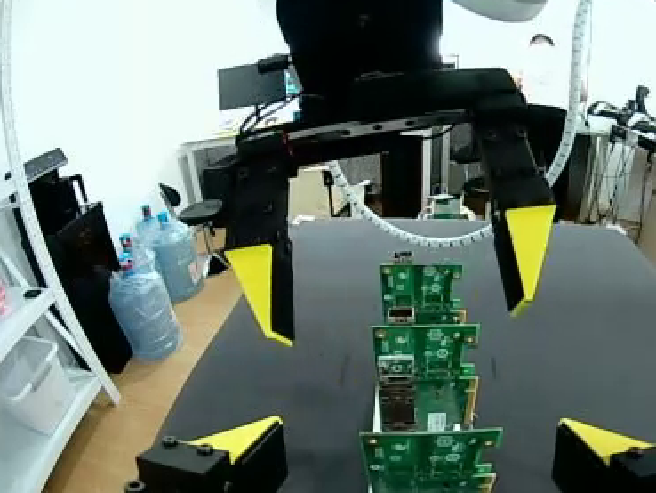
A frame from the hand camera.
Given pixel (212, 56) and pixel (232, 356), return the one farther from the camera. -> pixel (212, 56)
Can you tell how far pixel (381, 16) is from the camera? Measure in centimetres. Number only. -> 13
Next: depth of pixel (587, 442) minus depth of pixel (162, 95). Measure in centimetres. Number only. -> -223
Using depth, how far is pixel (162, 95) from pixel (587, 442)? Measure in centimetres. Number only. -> 279
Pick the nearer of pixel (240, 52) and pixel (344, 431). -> pixel (344, 431)
